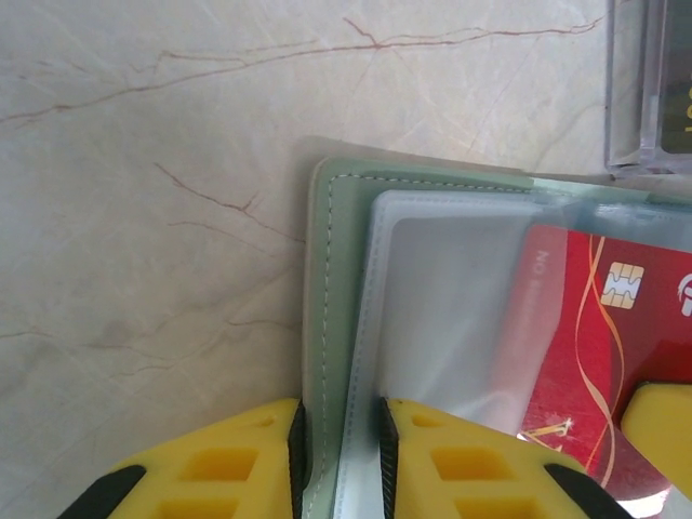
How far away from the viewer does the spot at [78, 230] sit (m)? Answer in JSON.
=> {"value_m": 0.067}
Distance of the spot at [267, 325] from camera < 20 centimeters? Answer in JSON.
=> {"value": true}
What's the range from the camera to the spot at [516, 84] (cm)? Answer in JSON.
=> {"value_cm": 9.6}
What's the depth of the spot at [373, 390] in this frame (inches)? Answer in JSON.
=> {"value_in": 3.6}
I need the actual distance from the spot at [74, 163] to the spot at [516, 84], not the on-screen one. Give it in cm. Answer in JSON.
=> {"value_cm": 9.0}
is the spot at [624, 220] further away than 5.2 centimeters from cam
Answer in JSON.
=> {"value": true}
